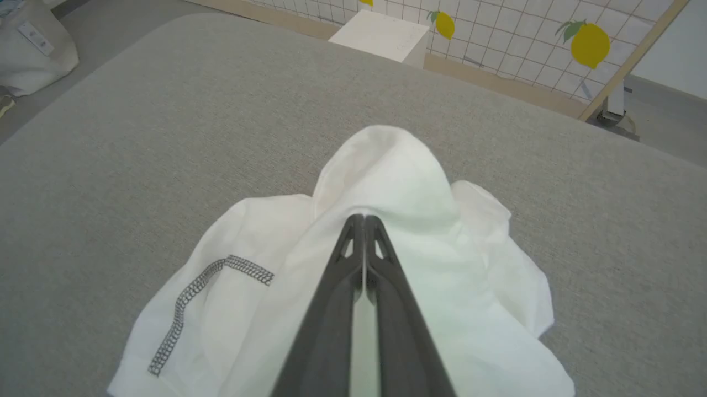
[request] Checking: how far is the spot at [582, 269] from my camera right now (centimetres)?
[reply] Approx. 19.0 cm
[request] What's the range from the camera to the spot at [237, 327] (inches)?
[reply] Approx. 5.9 in
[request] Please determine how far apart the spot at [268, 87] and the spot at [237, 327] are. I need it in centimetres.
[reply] Approx. 24.7 cm
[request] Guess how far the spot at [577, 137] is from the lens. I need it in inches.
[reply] Approx. 10.0 in
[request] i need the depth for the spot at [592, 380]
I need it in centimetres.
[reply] Approx. 15.7 cm
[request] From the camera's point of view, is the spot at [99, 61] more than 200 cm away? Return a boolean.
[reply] False
